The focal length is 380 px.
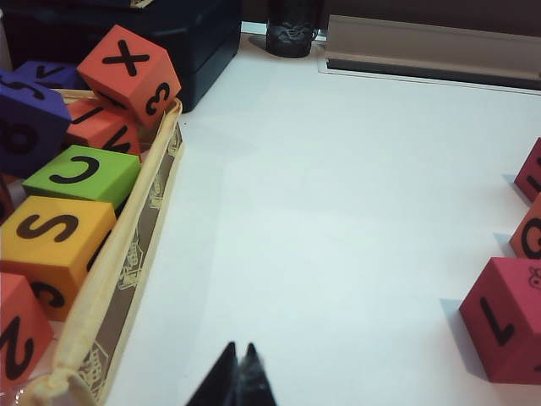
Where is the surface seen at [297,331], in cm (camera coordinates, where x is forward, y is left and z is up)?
(23.2, -1.2, -7.7)

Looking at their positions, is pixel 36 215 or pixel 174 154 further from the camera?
pixel 174 154

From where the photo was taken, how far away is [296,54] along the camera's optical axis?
61.3cm

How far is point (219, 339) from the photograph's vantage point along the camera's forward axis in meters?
0.224

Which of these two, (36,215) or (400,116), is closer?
(36,215)

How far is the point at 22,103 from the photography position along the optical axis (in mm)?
232

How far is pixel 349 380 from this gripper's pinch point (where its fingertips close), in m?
0.139

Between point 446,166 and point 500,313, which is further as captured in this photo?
point 446,166

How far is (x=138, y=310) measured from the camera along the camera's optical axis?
234mm

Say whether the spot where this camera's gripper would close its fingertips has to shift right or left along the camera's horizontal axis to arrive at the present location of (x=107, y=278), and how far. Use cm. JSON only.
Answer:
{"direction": "left", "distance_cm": 7.4}

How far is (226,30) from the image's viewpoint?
1.676ft

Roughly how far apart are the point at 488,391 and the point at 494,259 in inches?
2.88

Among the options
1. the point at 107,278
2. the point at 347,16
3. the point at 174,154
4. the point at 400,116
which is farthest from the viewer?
the point at 347,16

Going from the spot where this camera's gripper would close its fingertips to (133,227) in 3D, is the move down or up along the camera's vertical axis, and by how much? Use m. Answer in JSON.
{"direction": "up", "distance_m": 0.025}

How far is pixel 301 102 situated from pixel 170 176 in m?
0.223

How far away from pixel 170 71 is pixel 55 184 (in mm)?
142

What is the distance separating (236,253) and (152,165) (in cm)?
8.6

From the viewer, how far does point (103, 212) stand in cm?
22.1

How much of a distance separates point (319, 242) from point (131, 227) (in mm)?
137

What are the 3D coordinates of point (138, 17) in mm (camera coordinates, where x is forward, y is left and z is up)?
(398, 144, 193)

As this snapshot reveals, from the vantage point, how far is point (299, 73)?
56.5cm

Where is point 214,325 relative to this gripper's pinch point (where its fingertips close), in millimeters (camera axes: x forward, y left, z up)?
(136, 29, -35)

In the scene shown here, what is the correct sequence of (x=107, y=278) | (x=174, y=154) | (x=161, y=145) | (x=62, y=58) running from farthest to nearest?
(x=62, y=58), (x=174, y=154), (x=161, y=145), (x=107, y=278)

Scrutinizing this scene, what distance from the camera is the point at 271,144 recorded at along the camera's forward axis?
1.312 feet

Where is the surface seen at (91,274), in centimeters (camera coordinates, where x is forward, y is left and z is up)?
(18.8, 9.1, -3.4)

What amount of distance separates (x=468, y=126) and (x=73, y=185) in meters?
0.438

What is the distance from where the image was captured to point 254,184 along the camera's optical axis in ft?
1.124
